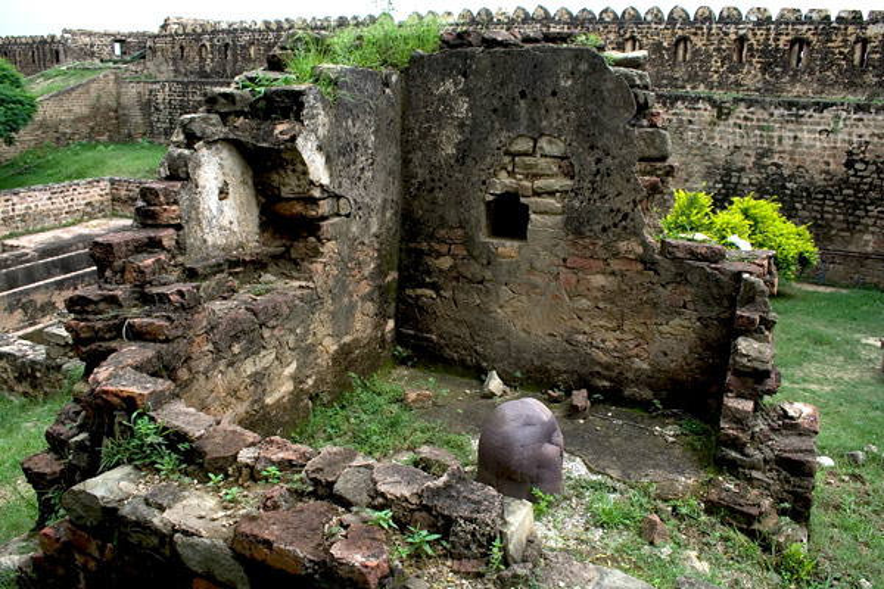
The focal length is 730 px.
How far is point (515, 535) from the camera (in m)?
2.70
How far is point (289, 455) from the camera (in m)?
3.14
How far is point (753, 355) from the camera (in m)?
4.82
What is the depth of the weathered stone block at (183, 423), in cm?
331.2
